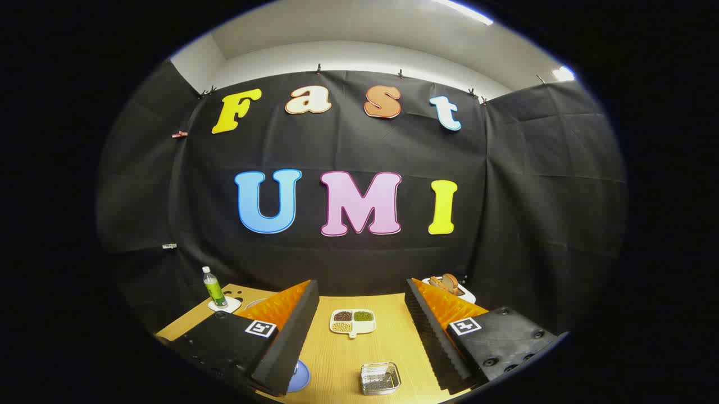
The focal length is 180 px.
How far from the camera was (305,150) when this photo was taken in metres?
0.76

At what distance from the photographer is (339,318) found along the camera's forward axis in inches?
21.11

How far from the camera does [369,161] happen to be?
0.81 m

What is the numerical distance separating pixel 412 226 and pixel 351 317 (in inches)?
21.24

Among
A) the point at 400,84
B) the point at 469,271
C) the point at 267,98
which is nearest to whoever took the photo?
the point at 267,98

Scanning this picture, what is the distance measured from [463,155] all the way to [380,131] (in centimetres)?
50.0

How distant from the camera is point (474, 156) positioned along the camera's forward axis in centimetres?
91.8

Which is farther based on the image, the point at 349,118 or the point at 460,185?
the point at 460,185

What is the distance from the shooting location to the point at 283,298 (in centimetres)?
10.7

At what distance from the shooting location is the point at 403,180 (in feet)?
2.75

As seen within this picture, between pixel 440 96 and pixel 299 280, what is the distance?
143.1cm

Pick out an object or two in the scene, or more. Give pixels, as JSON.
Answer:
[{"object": "wooden table", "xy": [342, 353]}]

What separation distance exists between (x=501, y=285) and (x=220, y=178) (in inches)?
67.40

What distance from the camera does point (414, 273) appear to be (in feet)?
2.88

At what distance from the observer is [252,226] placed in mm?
740

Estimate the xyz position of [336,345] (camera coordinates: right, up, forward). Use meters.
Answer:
(-0.080, -0.458, 0.389)

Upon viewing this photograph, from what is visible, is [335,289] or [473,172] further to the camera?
[473,172]

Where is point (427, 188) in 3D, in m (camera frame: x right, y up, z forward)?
(0.310, 0.120, 0.864)
